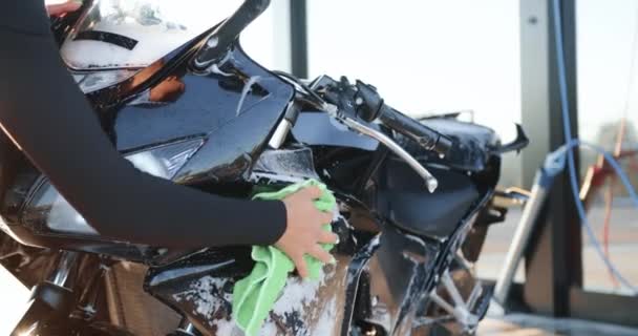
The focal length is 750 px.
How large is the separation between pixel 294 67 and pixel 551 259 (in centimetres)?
198

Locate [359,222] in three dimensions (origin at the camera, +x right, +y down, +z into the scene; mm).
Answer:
(60, 80, 1104)

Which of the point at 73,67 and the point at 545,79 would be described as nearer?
the point at 73,67

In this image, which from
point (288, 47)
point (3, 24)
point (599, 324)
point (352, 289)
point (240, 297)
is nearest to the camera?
point (3, 24)

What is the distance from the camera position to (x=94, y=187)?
0.67 metres

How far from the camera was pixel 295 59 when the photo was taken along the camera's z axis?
448 cm

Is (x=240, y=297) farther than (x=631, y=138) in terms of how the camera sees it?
No

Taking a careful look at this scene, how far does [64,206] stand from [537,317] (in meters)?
2.79

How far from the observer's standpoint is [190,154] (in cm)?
78

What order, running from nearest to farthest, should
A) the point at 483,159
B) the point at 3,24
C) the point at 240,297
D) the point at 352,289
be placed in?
the point at 3,24, the point at 240,297, the point at 352,289, the point at 483,159

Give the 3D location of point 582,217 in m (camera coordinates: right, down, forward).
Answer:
(1.10, 0.21, 3.12)

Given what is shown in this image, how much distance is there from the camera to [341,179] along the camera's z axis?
43.7 inches

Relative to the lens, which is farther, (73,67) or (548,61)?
(548,61)

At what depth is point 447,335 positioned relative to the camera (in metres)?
1.68

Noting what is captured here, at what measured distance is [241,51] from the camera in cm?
90

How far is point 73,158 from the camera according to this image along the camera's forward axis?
0.66 meters

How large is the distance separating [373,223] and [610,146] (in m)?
2.29

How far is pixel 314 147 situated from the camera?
110 cm

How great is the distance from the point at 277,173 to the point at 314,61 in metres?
3.62

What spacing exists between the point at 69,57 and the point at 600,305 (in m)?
2.70

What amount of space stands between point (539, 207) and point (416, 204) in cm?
190

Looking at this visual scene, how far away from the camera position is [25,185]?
0.79 meters

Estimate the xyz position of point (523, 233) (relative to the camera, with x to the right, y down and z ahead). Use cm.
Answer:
(87, 28, 318)
